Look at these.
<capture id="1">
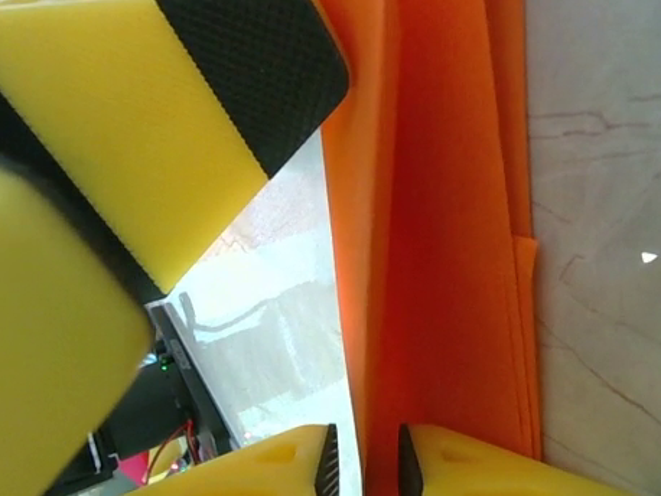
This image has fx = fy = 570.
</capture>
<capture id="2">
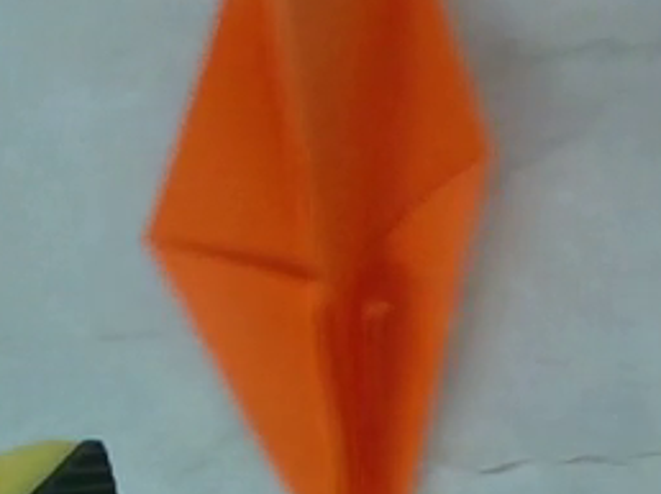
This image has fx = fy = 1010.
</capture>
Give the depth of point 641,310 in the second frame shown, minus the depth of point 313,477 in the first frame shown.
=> 21.5 centimetres
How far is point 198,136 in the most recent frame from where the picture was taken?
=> 30.4 centimetres
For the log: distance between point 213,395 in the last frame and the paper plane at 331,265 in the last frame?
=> 6.4 centimetres
